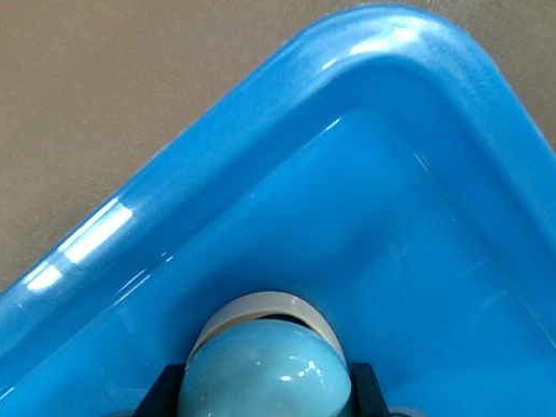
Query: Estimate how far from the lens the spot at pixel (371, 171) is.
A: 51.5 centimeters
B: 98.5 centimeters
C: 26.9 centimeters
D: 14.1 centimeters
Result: D
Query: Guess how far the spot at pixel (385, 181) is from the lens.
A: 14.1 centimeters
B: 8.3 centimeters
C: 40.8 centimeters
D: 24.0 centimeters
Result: A
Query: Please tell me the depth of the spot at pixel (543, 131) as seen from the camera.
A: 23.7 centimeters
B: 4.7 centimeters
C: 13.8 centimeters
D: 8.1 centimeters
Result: C
